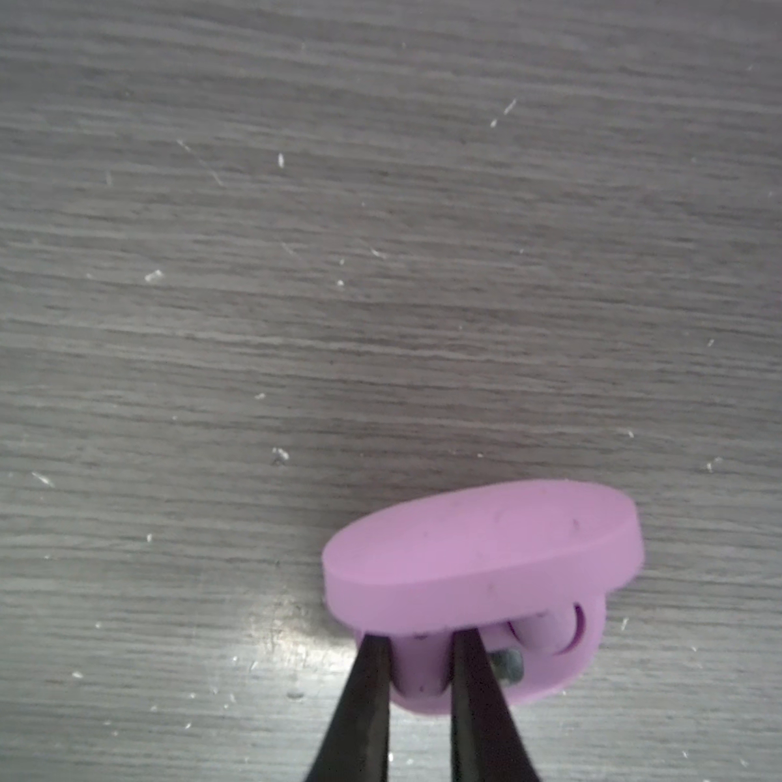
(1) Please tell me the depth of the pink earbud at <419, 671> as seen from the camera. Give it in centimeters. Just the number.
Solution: 8.2
